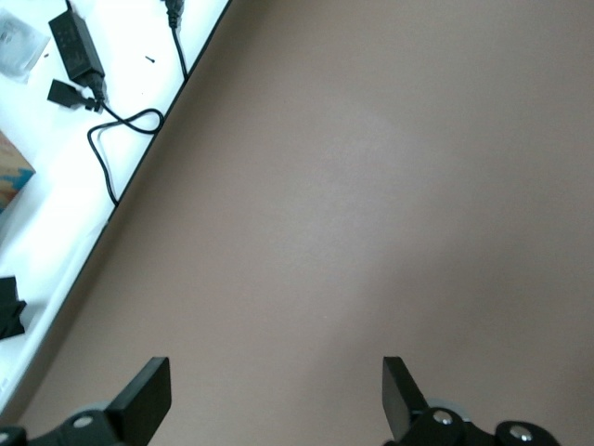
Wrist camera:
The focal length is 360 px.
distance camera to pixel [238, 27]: 20.7 inches
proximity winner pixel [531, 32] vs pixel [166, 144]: pixel [531, 32]
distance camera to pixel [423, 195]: 18.3 inches
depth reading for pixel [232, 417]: 19.9 inches
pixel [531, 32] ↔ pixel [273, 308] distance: 19.1 inches
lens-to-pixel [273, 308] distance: 19.7 inches
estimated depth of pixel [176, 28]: 21.2 inches
